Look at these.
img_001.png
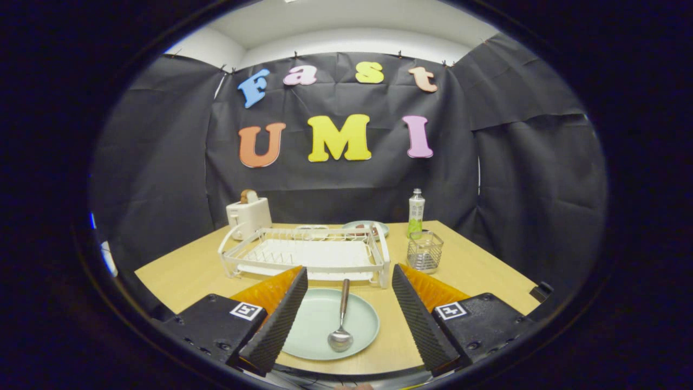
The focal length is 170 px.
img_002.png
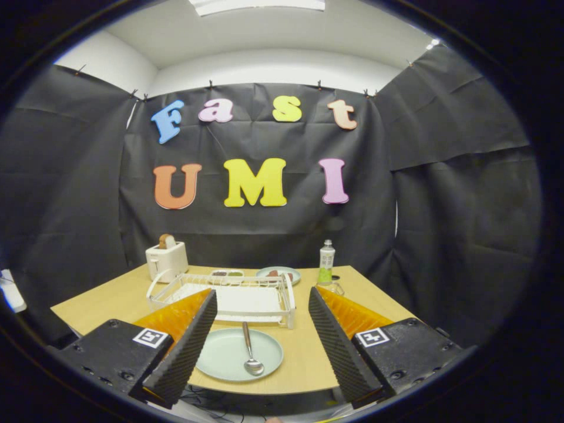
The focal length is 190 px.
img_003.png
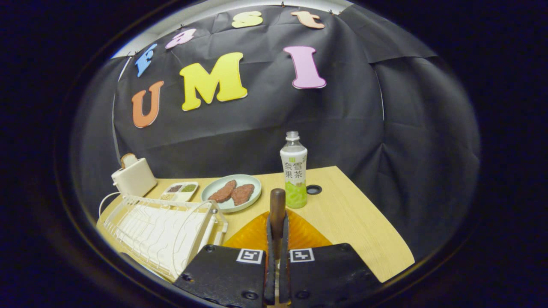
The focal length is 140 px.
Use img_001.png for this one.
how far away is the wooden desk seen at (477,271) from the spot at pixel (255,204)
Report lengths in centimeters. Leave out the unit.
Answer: 79.8
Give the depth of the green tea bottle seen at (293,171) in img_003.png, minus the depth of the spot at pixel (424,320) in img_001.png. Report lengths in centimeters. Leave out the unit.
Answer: 22.8
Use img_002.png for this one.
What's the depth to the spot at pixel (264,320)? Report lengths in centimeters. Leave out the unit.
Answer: 42.4
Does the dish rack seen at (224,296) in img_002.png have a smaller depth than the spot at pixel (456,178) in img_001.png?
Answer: Yep
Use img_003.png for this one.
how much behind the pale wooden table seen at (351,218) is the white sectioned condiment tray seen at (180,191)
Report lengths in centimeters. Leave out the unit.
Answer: 16.1
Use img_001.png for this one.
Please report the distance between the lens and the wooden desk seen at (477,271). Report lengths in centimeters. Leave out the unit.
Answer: 33.5
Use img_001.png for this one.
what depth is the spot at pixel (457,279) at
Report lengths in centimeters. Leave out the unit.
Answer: 32.8
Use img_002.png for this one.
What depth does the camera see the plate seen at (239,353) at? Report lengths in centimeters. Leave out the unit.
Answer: 27.9
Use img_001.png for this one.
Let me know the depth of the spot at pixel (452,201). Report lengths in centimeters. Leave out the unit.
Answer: 94.5
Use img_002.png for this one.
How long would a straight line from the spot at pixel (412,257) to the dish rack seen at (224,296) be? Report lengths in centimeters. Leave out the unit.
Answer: 101.6
